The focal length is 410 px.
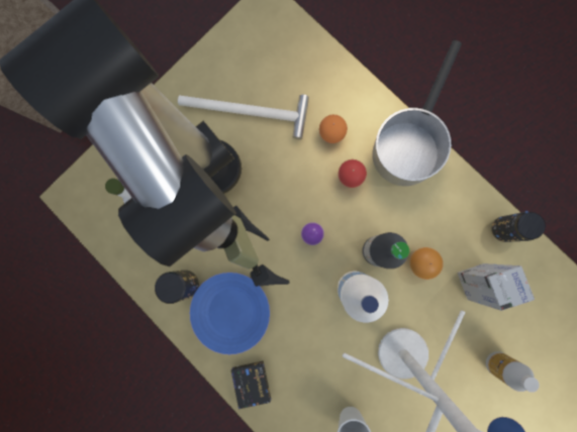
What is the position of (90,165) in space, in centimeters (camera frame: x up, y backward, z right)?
(13.6, -109.6, -52.8)

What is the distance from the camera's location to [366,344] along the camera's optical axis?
1.000m

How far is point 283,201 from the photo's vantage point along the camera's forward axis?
104.8 cm

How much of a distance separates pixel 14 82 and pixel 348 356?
1.898ft

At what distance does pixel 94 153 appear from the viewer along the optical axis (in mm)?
1098

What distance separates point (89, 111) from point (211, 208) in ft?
0.583

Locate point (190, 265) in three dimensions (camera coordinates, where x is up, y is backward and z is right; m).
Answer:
(-0.129, -1.051, -0.252)

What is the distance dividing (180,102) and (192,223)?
0.636 meters

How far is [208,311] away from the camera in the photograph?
3.389 feet

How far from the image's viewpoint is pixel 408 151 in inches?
40.56

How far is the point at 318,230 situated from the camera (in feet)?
3.225

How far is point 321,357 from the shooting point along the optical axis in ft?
3.298

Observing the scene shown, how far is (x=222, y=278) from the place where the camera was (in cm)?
102.4

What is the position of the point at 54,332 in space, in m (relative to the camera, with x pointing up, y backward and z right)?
(-0.532, -1.866, -1.068)

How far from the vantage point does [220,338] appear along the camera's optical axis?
3.346 ft

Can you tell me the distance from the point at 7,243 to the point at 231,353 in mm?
1504

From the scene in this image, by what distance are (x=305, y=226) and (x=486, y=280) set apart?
16.29 inches

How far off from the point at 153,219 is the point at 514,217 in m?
0.766
